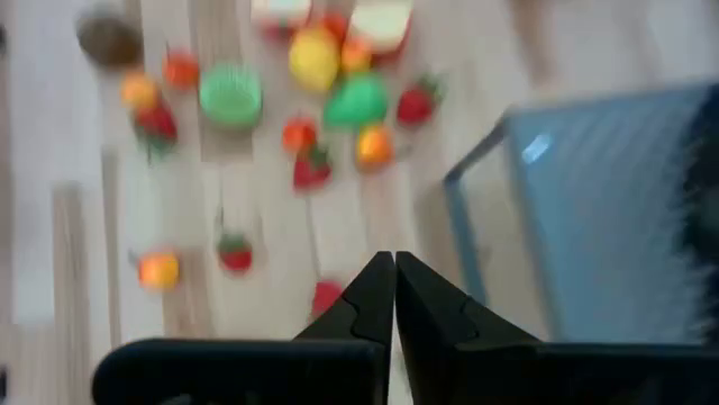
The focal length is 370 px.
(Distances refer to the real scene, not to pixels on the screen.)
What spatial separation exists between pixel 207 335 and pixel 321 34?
0.271 metres

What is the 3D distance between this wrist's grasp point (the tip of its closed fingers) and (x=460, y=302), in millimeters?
39

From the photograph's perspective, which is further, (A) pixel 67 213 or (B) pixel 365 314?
(A) pixel 67 213

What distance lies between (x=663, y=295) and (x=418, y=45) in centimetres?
27.7

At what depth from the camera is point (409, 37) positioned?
0.351m

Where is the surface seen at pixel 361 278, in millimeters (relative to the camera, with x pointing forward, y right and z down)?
(84, 0, 17)

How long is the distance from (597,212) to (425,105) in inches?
6.63

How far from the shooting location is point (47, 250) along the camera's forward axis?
306mm

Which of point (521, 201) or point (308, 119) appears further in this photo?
point (308, 119)

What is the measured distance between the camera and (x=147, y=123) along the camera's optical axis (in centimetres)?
29.9

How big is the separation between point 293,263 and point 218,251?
62mm

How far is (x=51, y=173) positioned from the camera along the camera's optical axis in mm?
317

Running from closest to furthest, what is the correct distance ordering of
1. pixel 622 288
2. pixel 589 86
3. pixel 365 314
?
pixel 365 314, pixel 622 288, pixel 589 86

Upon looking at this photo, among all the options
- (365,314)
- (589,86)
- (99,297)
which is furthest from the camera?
(589,86)

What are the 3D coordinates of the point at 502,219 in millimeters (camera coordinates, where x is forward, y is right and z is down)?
(325, 127, 15)

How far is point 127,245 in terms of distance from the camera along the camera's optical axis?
31.0 centimetres

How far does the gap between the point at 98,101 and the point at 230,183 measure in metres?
0.146

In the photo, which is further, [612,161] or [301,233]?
[301,233]

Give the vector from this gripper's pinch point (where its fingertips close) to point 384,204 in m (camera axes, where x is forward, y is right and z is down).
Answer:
(0.215, 0.012, -0.018)

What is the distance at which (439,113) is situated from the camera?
33.9cm

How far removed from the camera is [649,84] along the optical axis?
0.351 metres

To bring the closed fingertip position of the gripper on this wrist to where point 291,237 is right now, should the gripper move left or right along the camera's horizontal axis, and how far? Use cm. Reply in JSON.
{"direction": "left", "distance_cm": 7.0}

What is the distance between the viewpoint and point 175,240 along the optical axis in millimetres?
312

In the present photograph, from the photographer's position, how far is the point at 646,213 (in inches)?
7.46

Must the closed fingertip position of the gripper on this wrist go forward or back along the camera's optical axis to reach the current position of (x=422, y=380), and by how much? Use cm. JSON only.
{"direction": "back", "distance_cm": 3.5}

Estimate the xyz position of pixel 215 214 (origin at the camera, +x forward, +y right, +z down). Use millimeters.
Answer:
(317, -126, 10)

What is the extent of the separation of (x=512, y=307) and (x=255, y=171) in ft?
0.833
